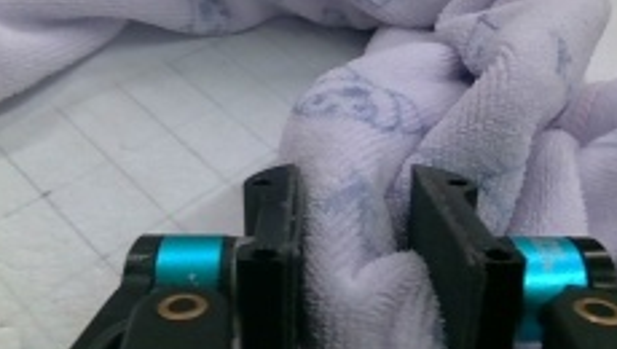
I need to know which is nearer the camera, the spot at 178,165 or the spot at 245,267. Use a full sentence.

Of the spot at 178,165 and the spot at 245,267, the shallower in depth is the spot at 245,267.

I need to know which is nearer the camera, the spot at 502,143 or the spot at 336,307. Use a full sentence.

Of the spot at 502,143 and the spot at 336,307, the shallower in depth is the spot at 336,307.

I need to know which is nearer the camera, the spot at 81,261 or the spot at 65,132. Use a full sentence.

Of the spot at 81,261 and the spot at 65,132, the shallower in depth is the spot at 81,261.

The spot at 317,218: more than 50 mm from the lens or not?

yes

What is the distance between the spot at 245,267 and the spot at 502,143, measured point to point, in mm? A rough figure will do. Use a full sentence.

The Euclidean distance from the spot at 245,267 to the spot at 502,143 measures 68 mm.

